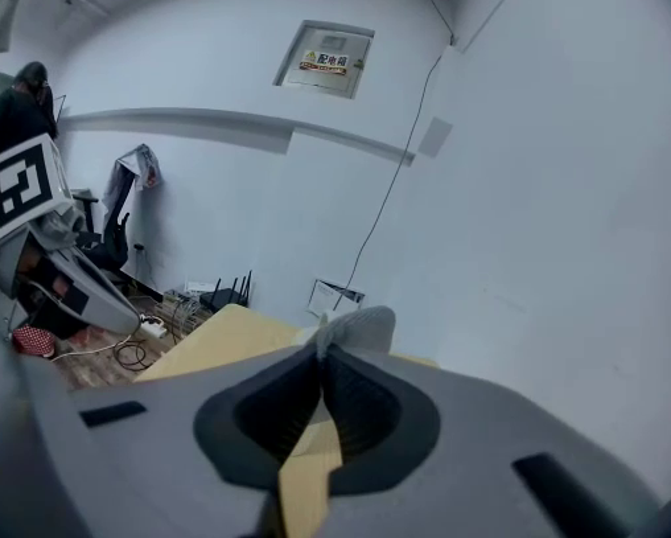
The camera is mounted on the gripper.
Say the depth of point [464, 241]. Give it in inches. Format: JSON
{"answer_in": 21.2}

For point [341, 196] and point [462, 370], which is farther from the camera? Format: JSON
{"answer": "point [341, 196]"}

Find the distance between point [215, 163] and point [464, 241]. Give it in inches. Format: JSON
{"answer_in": 54.0}

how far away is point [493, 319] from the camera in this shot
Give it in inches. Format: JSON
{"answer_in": 14.7}

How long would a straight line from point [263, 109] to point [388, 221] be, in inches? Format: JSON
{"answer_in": 35.8}

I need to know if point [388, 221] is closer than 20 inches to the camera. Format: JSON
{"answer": false}

